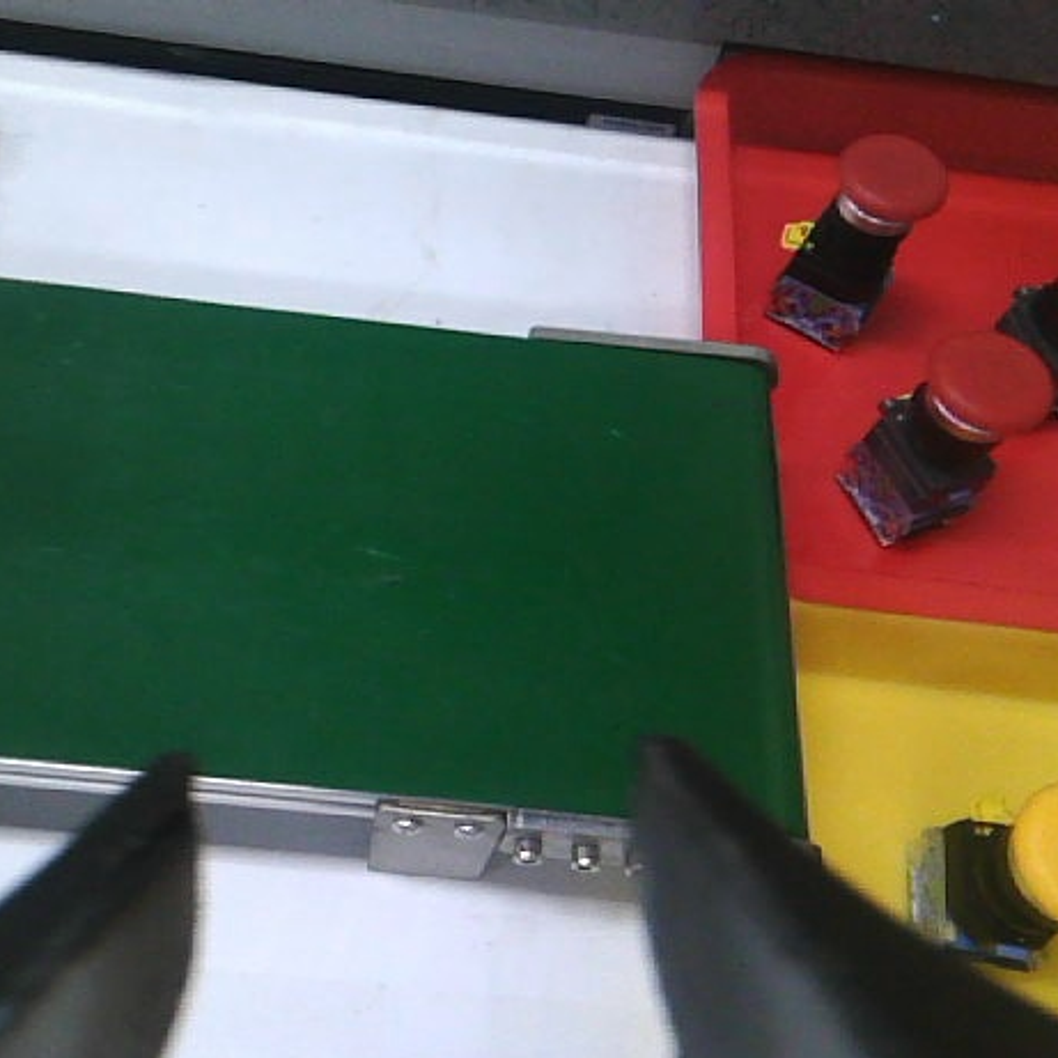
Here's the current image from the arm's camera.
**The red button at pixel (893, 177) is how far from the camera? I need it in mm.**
384 millimeters.

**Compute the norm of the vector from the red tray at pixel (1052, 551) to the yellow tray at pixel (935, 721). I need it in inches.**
3.4 inches.

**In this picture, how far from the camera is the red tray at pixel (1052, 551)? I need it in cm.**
40.5 centimeters.

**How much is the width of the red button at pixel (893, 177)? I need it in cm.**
3.5 centimeters.

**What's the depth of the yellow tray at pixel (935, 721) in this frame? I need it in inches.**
14.6 inches.

